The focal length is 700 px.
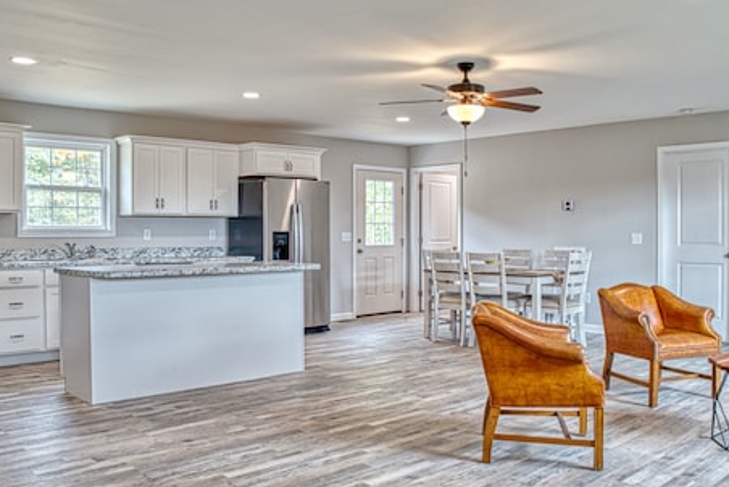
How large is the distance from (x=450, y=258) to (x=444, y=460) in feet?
11.7

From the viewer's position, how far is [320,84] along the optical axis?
5636 millimetres

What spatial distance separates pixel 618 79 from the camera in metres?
5.38

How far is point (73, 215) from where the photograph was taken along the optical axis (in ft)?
22.3

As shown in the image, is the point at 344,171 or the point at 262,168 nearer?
the point at 262,168

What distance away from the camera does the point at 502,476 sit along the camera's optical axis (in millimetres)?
3283

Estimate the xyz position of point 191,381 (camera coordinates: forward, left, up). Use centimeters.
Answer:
(503, 125, -99)

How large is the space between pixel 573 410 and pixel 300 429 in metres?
1.54

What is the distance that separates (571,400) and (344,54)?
265 centimetres

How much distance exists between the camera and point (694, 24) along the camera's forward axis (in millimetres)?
3927

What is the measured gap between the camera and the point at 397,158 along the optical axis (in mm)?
9604

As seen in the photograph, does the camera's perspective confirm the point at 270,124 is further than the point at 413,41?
Yes

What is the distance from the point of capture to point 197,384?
199 inches

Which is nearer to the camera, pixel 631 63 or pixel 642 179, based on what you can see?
pixel 631 63

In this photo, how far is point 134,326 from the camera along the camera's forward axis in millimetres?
4772

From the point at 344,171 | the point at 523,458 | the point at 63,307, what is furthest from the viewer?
the point at 344,171

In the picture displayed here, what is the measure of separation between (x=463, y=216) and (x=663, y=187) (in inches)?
104

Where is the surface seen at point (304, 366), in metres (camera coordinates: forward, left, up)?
(5.71, 0.49, -1.01)

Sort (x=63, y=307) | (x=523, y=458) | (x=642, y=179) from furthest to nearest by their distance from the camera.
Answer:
(x=642, y=179) > (x=63, y=307) > (x=523, y=458)

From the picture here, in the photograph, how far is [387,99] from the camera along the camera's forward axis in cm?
622

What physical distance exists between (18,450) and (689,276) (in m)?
6.16

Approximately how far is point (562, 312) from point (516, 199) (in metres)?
2.42

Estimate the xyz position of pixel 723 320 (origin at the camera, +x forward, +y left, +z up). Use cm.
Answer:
(680, -353, -75)
